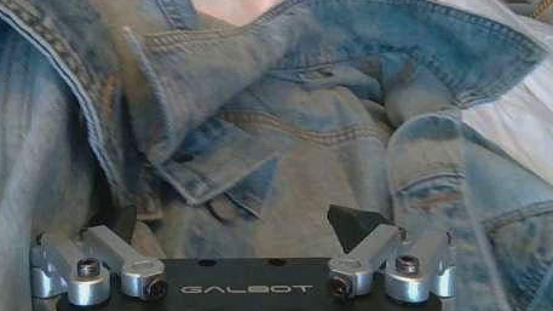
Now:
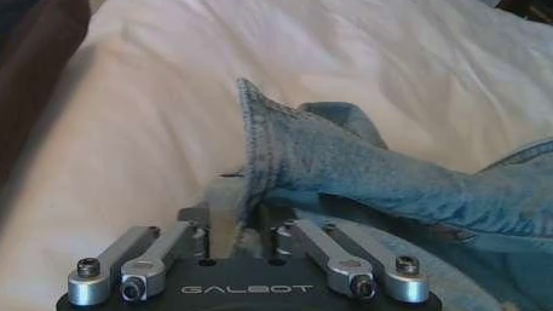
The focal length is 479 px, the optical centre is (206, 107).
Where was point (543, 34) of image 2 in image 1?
out of view
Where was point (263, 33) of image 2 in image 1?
out of view
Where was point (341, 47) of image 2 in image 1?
out of view
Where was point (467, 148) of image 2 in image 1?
[253, 1]
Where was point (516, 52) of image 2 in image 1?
out of view
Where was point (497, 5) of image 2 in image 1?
out of view
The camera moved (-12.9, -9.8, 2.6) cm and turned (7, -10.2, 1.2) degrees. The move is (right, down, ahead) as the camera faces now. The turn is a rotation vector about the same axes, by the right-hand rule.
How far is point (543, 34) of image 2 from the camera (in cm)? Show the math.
In image 1: out of view, so can't triangulate
Estimated depth ≈ 140.9 cm
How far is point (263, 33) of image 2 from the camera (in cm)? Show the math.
In image 1: out of view, so can't triangulate
Estimated depth ≈ 47.3 cm
